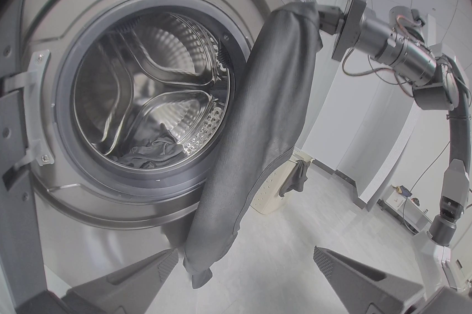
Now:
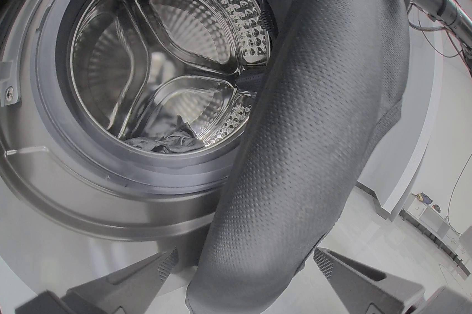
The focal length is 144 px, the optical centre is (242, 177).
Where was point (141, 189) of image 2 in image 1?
[139, 198]
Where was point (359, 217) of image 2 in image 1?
[333, 206]
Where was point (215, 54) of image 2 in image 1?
[191, 68]
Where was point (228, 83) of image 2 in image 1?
[204, 92]
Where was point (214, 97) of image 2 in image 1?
[191, 106]
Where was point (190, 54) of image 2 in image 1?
[169, 73]
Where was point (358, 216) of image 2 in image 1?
[332, 205]
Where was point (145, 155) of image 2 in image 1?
[139, 173]
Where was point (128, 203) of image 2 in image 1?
[132, 206]
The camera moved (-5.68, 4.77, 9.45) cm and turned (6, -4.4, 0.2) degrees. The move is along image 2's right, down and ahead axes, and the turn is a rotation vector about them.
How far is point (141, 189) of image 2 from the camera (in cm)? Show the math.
Same point in image 1: (139, 198)
Lens distortion: too large to triangulate
Estimated depth: about 13.0 cm
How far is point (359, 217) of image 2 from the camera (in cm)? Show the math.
Same point in image 1: (333, 206)
Lens distortion: too large to triangulate
Estimated depth: about 100.9 cm
